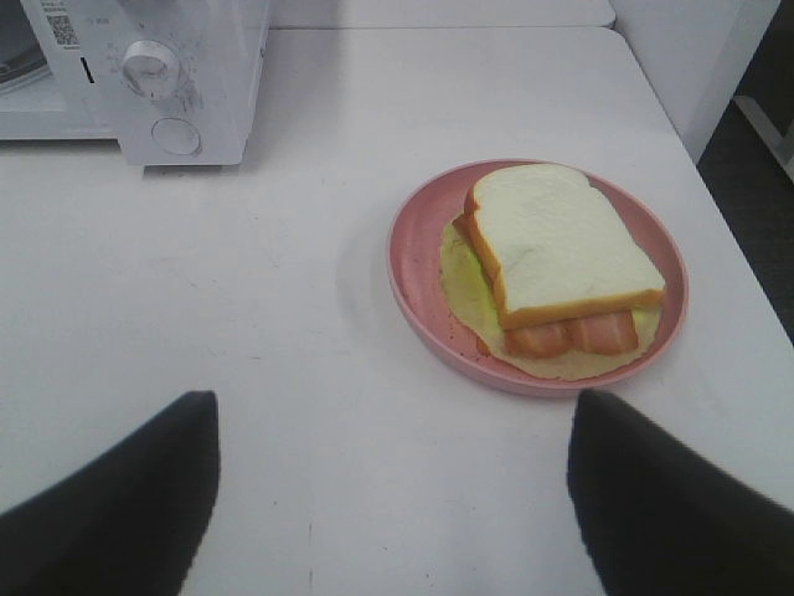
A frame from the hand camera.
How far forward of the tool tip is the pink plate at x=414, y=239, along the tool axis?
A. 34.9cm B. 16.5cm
A
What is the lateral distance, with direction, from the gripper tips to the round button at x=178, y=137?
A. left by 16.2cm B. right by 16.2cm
A
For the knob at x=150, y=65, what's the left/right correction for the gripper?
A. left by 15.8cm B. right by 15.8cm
A
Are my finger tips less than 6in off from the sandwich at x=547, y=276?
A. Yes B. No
B
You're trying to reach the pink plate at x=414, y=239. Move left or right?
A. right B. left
A
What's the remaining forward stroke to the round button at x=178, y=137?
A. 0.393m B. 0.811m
A
